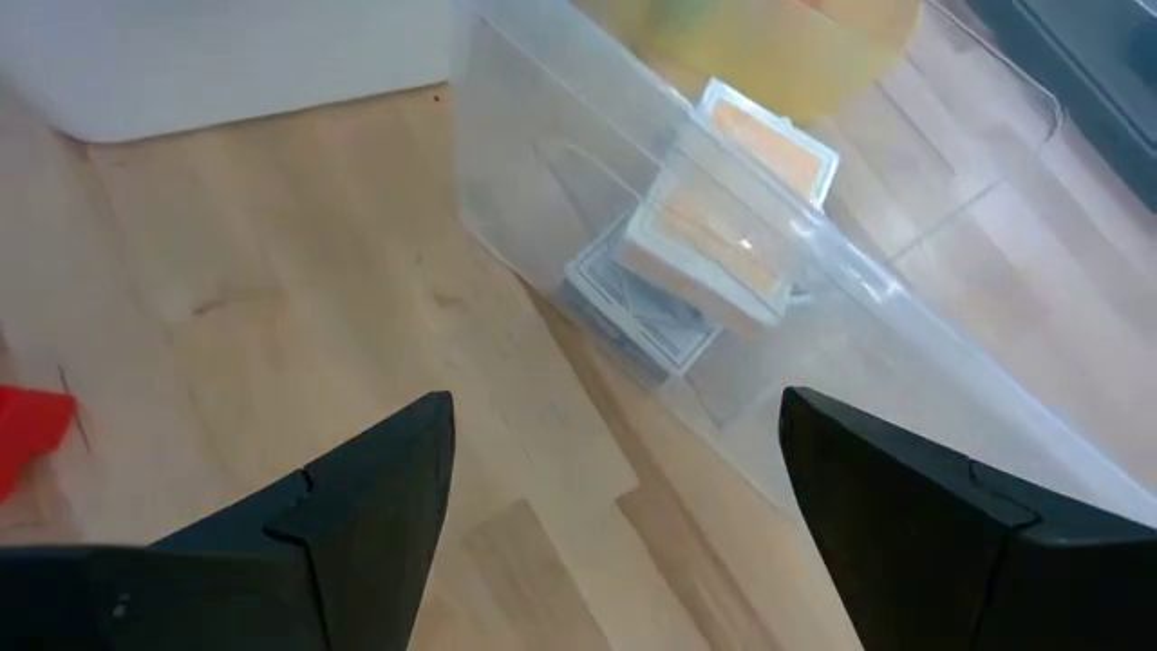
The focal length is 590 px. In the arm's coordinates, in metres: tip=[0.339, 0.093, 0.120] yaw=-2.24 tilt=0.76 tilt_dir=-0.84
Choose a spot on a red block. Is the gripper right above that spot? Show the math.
Red block: pixel (38, 413)
Going straight down, the gripper lands at: (547, 495)
Offset right in the picture ≈ -0.166 m
Offset up in the picture ≈ 0.018 m
Picture right, in the arm's axes = (cos(yaw), sin(yaw)) = (cos(-2.24), sin(-2.24)) = (-0.620, -0.784)
Picture up, in the arm's axes = (-sin(yaw), cos(yaw)) = (0.784, -0.620)
Move = offset right × picture right + offset up × picture up = -0.166 × (-0.620, -0.784) + 0.018 × (0.784, -0.620) = (0.117, 0.119) m
Target = tip + move = (0.339, 0.093) + (0.117, 0.119) = (0.456, 0.212) m
Distance to move = √(0.117² + 0.119²) = 0.167 m
Lined up (within 0.02 m)? 0.167 ≥ 0.02, so no
